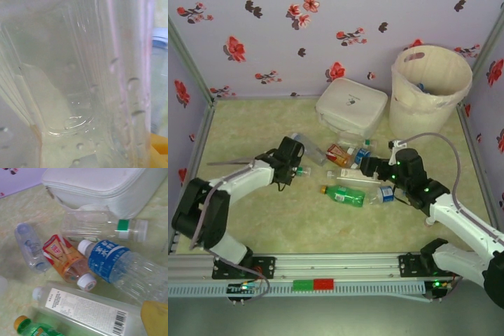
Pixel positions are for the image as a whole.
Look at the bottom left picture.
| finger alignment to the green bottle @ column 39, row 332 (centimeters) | left: 4.4, down: 13.4 |
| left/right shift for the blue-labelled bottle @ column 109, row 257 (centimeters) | right: 6.3 |
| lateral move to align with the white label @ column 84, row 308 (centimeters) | right: 2.3 |
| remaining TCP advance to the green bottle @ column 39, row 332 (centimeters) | 8.2 |
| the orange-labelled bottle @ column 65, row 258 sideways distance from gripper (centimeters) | left: 0.3 |
